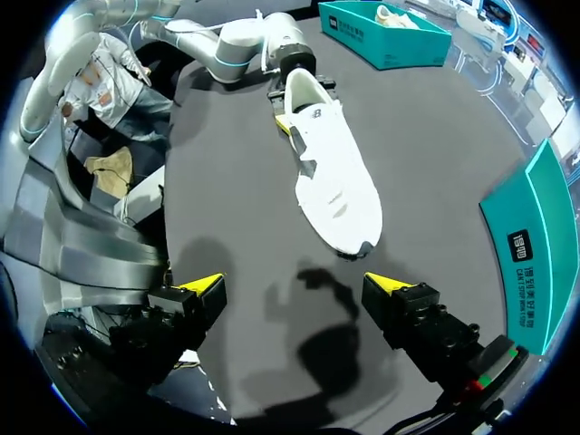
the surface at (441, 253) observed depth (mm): 236
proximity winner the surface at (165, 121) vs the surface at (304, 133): surface at (304, 133)
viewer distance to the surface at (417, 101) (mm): 328
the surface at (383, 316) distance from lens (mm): 83
